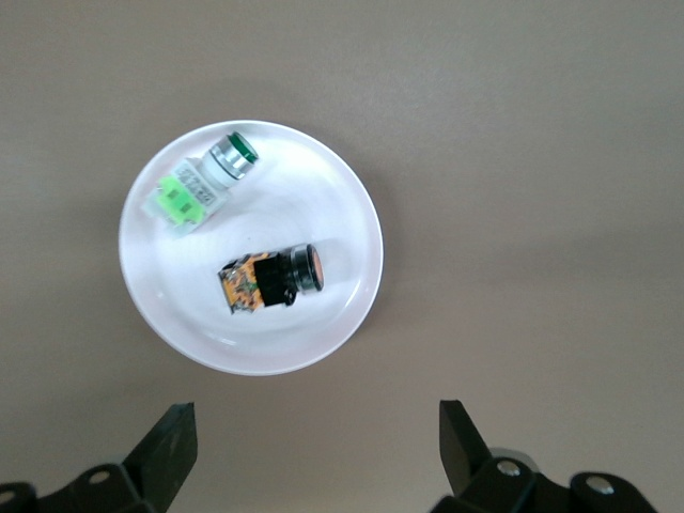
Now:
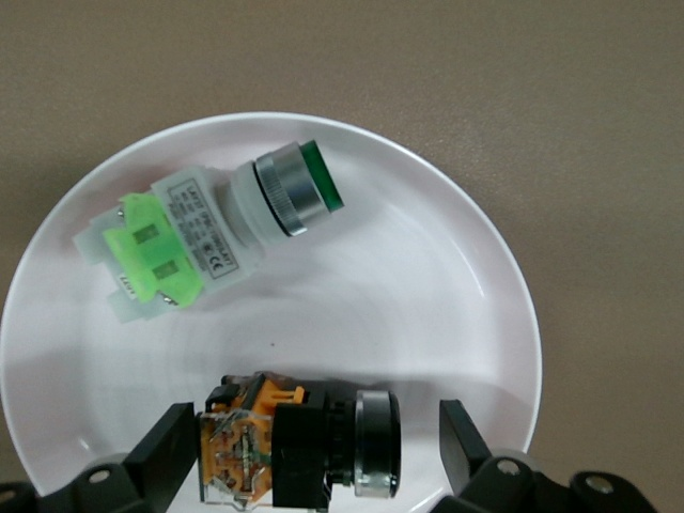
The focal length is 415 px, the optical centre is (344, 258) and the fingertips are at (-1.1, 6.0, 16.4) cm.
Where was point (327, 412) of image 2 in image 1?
[279, 259]
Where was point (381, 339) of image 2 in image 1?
[301, 222]
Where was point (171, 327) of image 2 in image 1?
[197, 241]
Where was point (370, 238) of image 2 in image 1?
[281, 172]
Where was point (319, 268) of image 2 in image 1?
[260, 193]
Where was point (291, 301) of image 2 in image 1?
[251, 214]
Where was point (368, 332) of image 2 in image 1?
[294, 220]
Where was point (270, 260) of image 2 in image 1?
[234, 194]
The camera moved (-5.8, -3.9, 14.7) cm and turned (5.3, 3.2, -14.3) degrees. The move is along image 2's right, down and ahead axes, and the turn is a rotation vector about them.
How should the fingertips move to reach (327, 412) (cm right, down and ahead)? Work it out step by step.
In image 1: (279, 259)
Lens distortion: small
With the camera's turn undone = (279, 259) rotated by (-5.3, -3.2, 14.3) degrees = (252, 278)
Disparity in y = 278 - 412 = -134 px
Pixels from centre = 278 - 258 = 20 px
Depth = (focal length * move down - pixels from centre * move ahead) / disparity = (415 * (-3.9) - 20 * 14.7) / (-134) = (-1618.5 - 294) / (-134) = -1912.5 / (-134) = 14.3 cm
Right of the camera = (x - centre x) * depth / focal length = (327 - 344) * 14.3 / 415 = -0.6 cm
Down from the camera = (y - centre y) * depth / focal length = (412 - 258) * 14.3 / 415 = 5.3 cm
From the fingertips = (right, down, depth) - fingertips = (-0.6, 5.3, 14.3) - (-1.1, 6.0, 16.4) = (0.5, -0.7, -2.1) cm
Between the fingers? yes
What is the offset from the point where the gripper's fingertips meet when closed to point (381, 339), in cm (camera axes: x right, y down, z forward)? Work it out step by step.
In image 1: (301, 222)
Lens distortion: small
With the camera's turn undone = (301, 222) rotated by (-5.3, -3.2, 14.3) degrees = (283, 248)
Disparity in x = 283 - 381 = -98 px
Pixels from centre = 283 - 344 = -61 px
Depth = (focal length * move right - pixels from centre * move ahead) / disparity = (415 * (-5.8) - (-61) * 14.7) / (-98) = (-2407 - (-896.7)) / (-98) = -1510.3 / (-98) = 15.4 cm
Right of the camera = (x - centre x) * depth / focal length = (381 - 344) * 15.4 / 415 = 1.4 cm
Down from the camera = (y - centre y) * depth / focal length = (339 - 258) * 15.4 / 415 = 3.0 cm
From the fingertips = (right, down, depth) - fingertips = (1.4, 3.0, 15.4) - (-1.1, 6.0, 16.4) = (2.5, -3.0, -1.0) cm
Between the fingers? no
